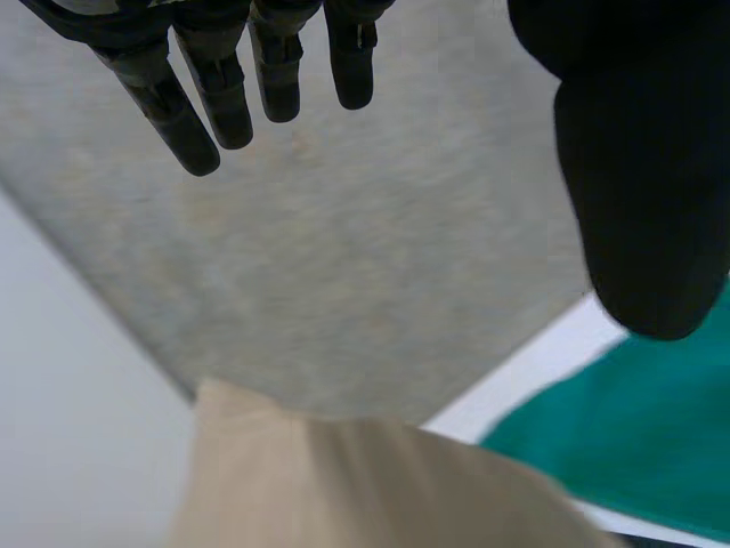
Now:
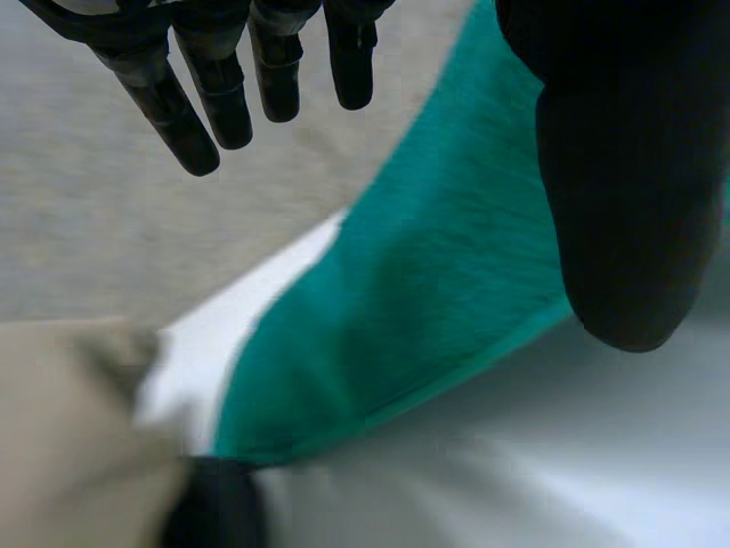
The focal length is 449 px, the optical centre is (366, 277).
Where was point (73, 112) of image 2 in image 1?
[404, 220]
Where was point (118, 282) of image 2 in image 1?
[436, 350]
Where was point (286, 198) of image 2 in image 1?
[570, 263]
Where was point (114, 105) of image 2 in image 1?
[431, 209]
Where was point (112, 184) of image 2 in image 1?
[431, 271]
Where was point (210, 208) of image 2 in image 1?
[505, 281]
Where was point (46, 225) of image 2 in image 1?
[387, 309]
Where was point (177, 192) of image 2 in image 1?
[478, 271]
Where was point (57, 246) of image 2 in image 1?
[395, 324]
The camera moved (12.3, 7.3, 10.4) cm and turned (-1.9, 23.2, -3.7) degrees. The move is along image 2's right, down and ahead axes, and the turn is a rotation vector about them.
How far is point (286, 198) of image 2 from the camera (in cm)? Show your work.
Match in image 1: (570, 263)
Lens distortion: small
Without the rotation = (570, 263) rotated by (1.9, -23.2, 3.7) degrees = (377, 256)
Disparity in x = 377 − 286 = 91 px
Pixels from centre = 377 − 366 = 11 px
Depth = (focal length × move right − pixels from centre × move ahead) / disparity = (449 × 12.3 − 11 × 10.4) / 91 = (5522.7 − 114.4) / 91 = 5408.3 / 91 = 59.4 cm
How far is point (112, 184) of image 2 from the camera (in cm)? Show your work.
Match in image 1: (431, 271)
Lens distortion: small
Without the rotation = (431, 271) rotated by (1.9, -23.2, 3.7) degrees = (247, 254)
Disparity in x = 247 − 112 = 135 px
Pixels from centre = 247 − 366 = -119 px
Depth = (focal length × move right − pixels from centre × move ahead) / disparity = (449 × 12.3 − (-119) × 10.4) / 135 = (5522.7 − (-1237.6)) / 135 = 6760.3 / 135 = 50.1 cm
